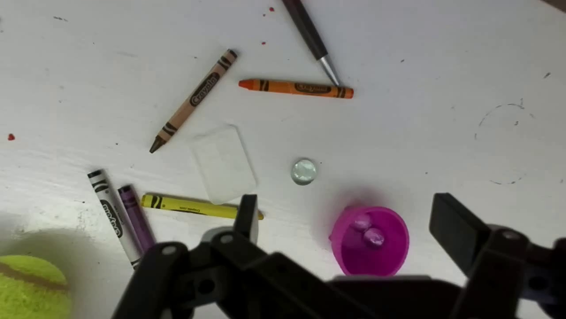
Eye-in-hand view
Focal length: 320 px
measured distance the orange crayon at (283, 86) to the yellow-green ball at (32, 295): 20cm.
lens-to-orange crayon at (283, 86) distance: 24cm.
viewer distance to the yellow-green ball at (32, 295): 18cm.
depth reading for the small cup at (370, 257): 27cm.
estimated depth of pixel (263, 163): 25cm.
